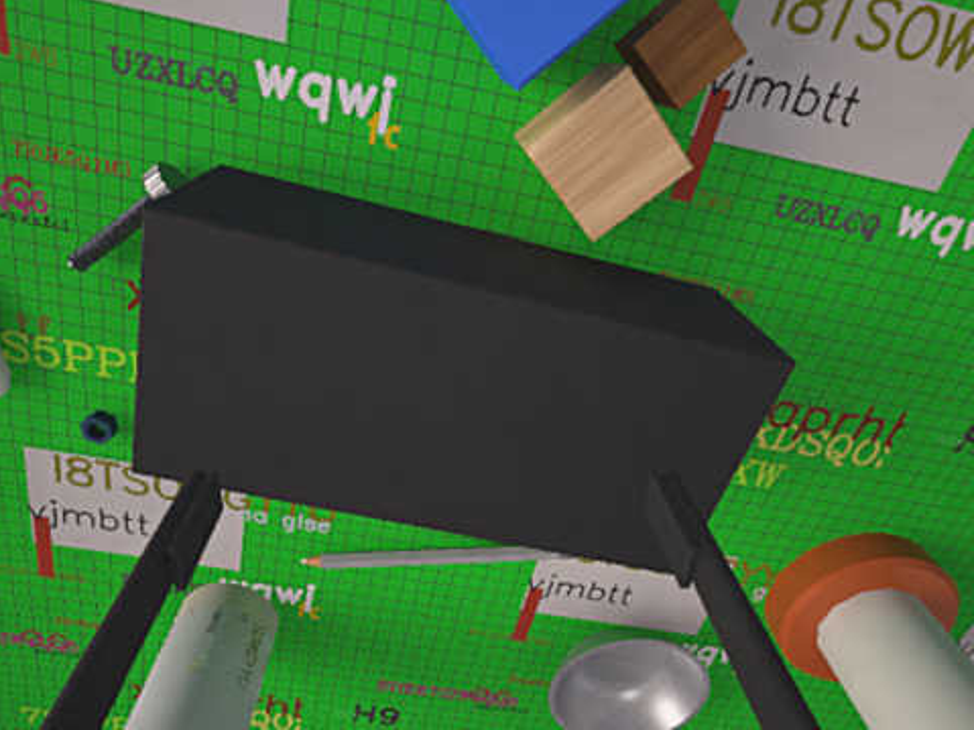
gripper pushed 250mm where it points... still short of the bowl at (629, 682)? no
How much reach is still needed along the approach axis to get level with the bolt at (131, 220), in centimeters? approximately 11cm
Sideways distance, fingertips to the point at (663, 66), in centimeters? right by 7cm
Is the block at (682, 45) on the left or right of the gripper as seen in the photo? right
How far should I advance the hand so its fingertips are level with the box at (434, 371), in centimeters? approximately 6cm
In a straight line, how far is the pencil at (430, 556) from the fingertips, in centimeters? approximately 18cm
